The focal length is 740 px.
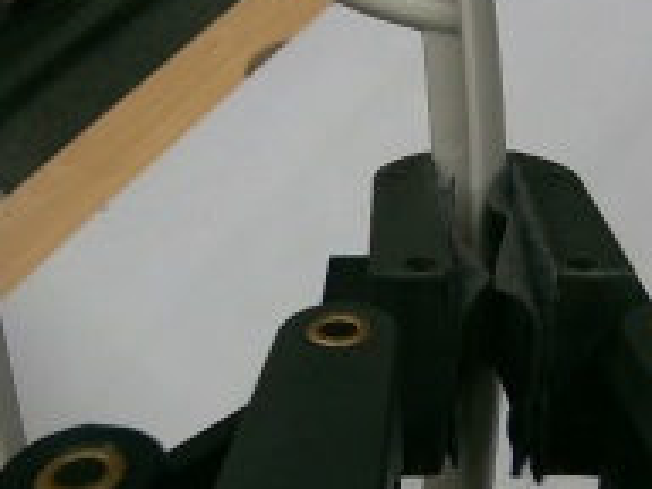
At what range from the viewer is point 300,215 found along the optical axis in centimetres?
39.2

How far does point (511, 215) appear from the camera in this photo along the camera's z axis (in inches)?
3.86

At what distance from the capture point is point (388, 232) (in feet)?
0.290

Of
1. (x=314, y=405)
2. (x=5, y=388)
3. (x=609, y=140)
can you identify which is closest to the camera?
(x=314, y=405)

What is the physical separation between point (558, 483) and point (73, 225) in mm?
329

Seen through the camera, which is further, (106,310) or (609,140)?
(106,310)

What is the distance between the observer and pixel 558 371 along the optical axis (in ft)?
0.259

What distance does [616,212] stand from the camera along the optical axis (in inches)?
12.95

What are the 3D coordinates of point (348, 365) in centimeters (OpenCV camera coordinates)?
(0.2, 1.1, 7.0)

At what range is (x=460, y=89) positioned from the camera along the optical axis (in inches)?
4.03

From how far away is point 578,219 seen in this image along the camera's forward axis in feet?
0.290

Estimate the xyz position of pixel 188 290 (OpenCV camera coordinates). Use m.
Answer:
(-0.068, 0.023, 0.386)

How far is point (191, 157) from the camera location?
448mm

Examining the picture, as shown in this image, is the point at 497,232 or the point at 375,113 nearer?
the point at 497,232

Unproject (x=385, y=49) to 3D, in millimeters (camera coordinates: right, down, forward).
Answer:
(38, -120, 452)

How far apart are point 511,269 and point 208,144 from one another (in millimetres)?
376

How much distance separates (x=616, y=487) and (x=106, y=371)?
1.070 feet

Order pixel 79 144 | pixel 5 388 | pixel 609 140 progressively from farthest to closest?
pixel 79 144, pixel 609 140, pixel 5 388

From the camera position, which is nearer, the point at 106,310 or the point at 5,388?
the point at 5,388

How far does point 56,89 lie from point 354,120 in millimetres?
1598

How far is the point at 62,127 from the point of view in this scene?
1752 mm

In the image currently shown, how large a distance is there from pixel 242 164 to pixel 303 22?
14.6 cm

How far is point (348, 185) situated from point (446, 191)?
0.293 metres
